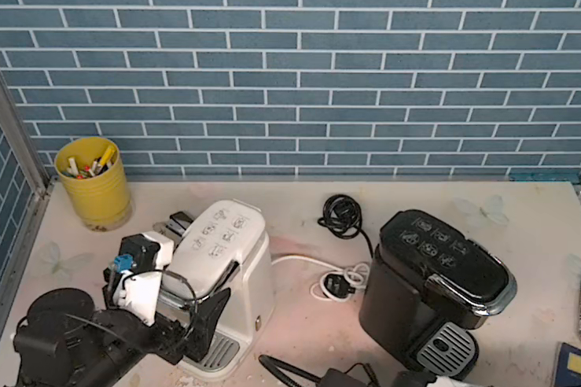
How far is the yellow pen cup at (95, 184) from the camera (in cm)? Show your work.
Edges: (82, 137), (108, 231)
Physical size ≈ 18.4 cm
Size in the image = sqrt((108 - 82)^2 + (231 - 137)^2) = 98 px
Focal length ≈ 580 px
Depth = focal length * physical size / size in the image = 580 * 18.4 / 98 = 108.9 cm
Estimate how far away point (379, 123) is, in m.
1.16
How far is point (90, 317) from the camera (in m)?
0.51
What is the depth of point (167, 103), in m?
1.11
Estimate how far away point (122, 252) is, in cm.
56.9
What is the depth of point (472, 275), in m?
0.82
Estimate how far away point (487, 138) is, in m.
1.19
